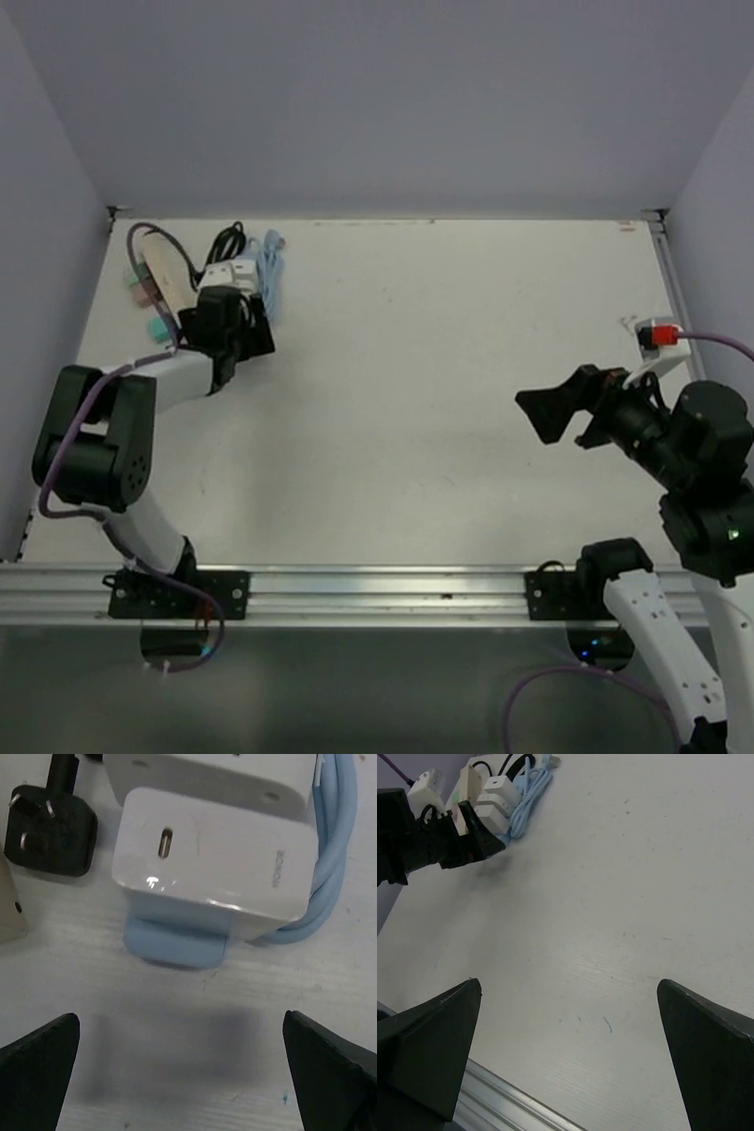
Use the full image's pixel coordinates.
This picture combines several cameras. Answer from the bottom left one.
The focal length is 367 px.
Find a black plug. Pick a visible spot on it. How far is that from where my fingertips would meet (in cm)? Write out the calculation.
Where the fingertips would meet: at (181, 1020), depth ~ 14.8 cm
Black plug: at (51, 825), depth ~ 15.7 cm
Ahead = object depth - fingertip depth = 15.7 - 14.8 = 0.9 cm
Right of the fingertips ~ -5.7 cm
Down from the fingertips ~ -8.2 cm
Distance = sqrt(ahead**2 + right**2 + down**2) = sqrt(0.9**2 + (-5.7)**2 + (-8.2)**2) = 10.0 cm
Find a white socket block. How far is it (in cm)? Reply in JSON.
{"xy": [210, 764], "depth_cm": 10.1}
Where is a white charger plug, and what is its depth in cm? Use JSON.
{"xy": [210, 863], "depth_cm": 9.9}
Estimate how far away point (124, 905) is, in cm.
17.6
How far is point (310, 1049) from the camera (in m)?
0.116
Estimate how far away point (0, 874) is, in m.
0.159
